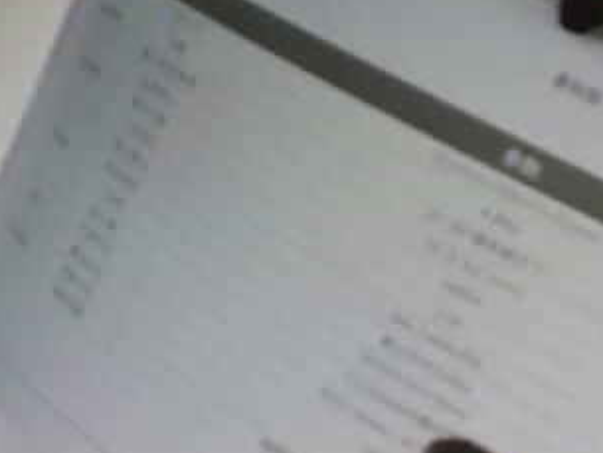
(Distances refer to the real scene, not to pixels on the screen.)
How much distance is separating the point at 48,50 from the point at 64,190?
38 mm

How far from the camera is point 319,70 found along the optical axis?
253mm

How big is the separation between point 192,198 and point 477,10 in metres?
0.07

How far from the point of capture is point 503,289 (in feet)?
0.79

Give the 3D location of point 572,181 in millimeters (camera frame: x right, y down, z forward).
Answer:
(52, -9, 234)

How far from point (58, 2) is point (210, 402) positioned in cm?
10.9

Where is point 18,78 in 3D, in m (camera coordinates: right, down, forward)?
(-0.073, -0.038, 0.308)

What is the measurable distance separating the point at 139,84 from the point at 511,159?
92mm

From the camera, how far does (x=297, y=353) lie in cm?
25.6

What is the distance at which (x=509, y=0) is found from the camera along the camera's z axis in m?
0.23

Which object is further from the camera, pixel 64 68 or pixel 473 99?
pixel 64 68

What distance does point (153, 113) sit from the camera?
0.28 m

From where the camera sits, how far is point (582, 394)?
24.0 cm

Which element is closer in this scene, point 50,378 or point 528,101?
point 528,101

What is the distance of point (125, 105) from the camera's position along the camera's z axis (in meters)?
0.28

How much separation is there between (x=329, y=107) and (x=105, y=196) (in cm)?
6.5

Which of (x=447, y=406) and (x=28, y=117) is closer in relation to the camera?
(x=447, y=406)

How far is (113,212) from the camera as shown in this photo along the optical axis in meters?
0.28

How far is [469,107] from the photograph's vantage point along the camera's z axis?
0.24m

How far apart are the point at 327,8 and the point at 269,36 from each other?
15mm

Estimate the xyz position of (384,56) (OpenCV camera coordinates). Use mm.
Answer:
(17, -35, 245)
